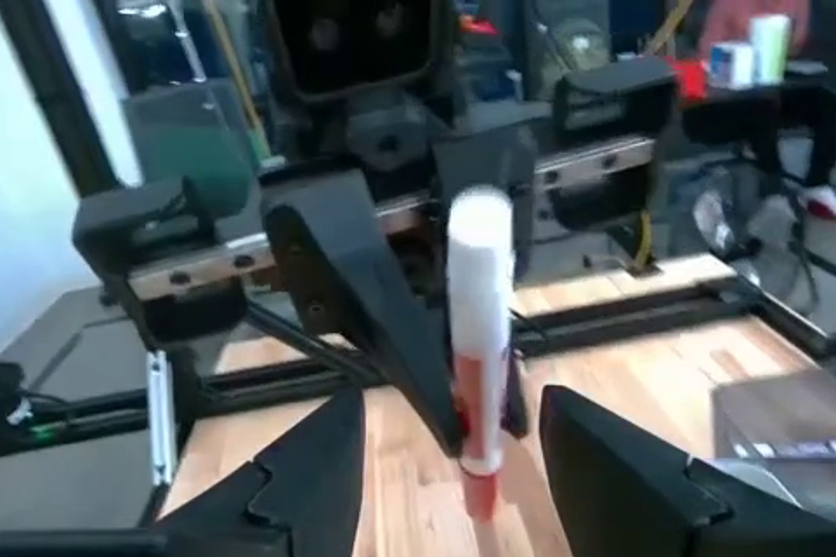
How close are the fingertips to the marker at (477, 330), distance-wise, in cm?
2.3 cm
